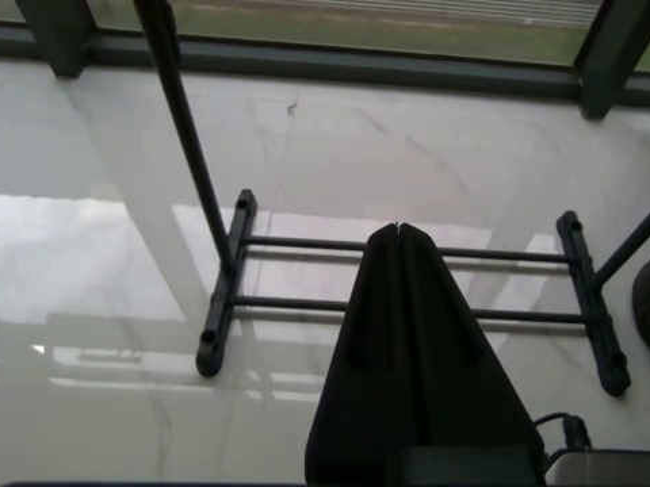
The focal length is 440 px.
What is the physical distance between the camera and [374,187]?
3.407 feet

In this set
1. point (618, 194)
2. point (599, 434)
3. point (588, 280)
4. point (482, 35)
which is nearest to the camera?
point (599, 434)

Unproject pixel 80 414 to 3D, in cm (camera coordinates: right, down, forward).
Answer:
(-38.6, 27.2, 72.2)

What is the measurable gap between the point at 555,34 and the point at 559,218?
60.6 cm

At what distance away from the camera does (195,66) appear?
1295mm

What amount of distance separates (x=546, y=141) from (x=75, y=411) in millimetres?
1213

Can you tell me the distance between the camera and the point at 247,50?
4.201 feet

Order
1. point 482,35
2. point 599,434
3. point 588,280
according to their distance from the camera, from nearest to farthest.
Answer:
point 599,434
point 588,280
point 482,35

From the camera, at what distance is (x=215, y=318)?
0.77 m

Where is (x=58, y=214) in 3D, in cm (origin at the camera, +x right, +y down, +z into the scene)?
(-56.2, -6.1, 97.1)

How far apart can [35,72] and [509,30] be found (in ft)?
4.38

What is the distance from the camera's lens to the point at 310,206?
1.00 m

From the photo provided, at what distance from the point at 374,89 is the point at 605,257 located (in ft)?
2.46

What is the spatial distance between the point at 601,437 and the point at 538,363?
15.0cm

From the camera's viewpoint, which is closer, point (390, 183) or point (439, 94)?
point (390, 183)

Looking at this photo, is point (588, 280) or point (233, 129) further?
point (233, 129)

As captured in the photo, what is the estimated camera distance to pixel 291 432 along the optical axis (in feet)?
2.32

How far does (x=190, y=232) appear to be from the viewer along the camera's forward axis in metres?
0.95

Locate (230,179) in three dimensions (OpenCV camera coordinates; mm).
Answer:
(-218, -149, 1046)

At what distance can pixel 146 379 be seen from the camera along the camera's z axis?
758 millimetres

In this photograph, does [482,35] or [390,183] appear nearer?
[390,183]

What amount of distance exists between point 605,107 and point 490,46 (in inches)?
14.54

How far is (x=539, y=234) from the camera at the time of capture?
0.96m
